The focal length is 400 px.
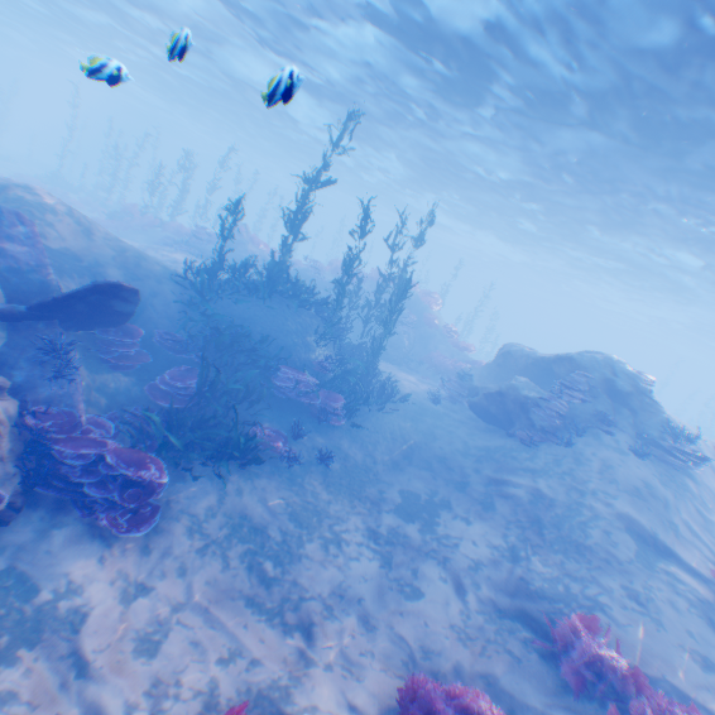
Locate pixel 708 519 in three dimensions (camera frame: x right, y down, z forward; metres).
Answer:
(10.07, 4.63, 11.42)

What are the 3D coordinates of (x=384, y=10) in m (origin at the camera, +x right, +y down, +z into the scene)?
(0.98, -12.24, 13.67)

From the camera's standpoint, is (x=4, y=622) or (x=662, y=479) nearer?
(x=4, y=622)

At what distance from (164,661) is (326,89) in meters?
26.1

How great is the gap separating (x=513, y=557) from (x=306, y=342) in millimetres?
8465

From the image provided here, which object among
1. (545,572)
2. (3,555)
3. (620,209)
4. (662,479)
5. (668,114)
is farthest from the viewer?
(620,209)

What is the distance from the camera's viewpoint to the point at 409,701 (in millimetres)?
5822

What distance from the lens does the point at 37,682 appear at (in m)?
5.20

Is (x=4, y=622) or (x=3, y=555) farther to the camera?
(x=3, y=555)

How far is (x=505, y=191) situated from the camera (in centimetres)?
2700

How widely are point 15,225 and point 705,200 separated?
2428 centimetres

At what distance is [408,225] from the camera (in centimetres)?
6282

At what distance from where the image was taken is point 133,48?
104 ft

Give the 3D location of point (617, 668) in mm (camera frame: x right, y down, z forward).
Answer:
(4306, 5128, 6758)

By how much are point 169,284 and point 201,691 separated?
32.8 ft

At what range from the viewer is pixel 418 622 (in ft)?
24.9

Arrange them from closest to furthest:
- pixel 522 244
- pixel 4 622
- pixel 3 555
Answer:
1. pixel 4 622
2. pixel 3 555
3. pixel 522 244

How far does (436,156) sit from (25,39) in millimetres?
53625

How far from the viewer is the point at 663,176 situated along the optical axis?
1640 cm

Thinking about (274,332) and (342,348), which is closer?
(274,332)

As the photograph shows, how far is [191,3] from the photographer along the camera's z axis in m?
19.5

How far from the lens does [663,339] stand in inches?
2636

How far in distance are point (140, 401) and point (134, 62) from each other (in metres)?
40.5
